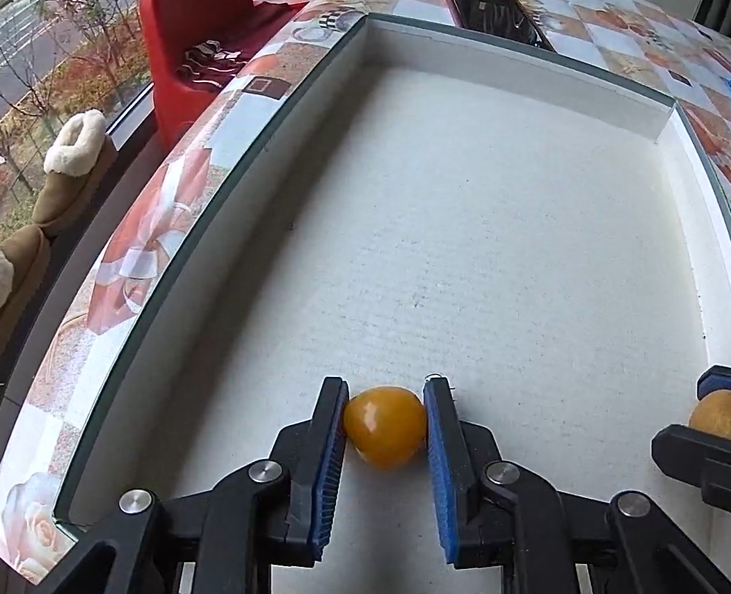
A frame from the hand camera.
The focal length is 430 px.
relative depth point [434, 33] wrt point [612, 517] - 16.4 centimeters
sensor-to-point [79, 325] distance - 14.4 centimeters
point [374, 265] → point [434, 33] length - 16.7 centimeters
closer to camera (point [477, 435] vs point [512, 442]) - Point [477, 435]
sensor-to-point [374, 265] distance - 16.0 centimeters
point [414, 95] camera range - 22.6 centimeters
